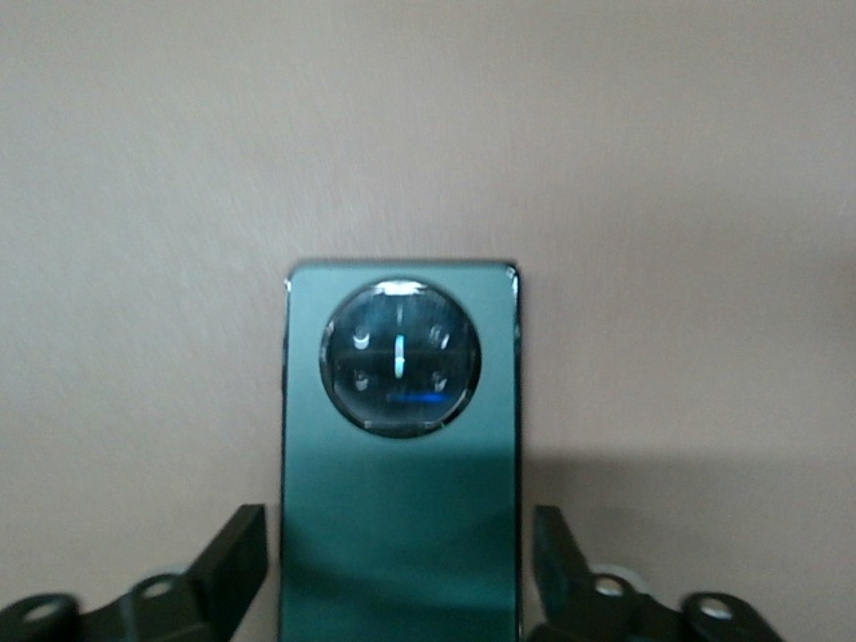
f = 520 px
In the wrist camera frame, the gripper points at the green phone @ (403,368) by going up.
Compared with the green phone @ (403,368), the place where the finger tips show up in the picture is lower.
